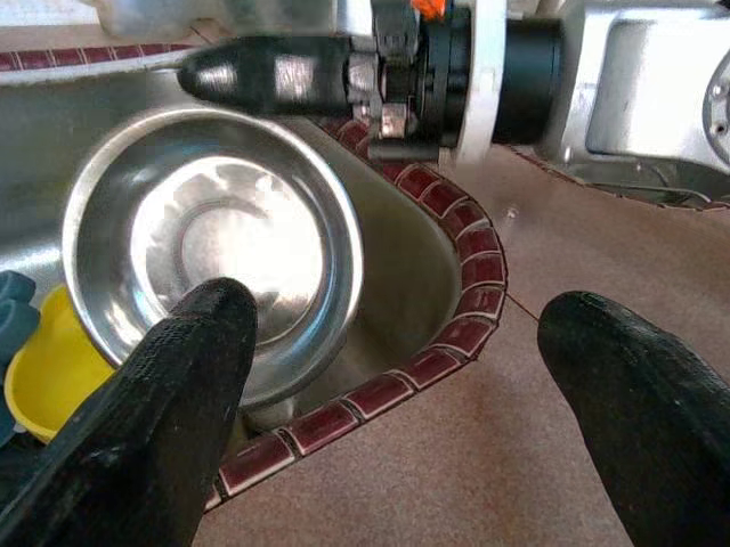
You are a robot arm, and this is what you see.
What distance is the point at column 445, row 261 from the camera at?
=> 21.9 centimetres
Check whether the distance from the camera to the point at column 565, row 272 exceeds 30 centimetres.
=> no
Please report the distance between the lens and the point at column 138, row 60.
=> 32.5 centimetres
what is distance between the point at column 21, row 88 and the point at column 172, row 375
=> 33.5 centimetres
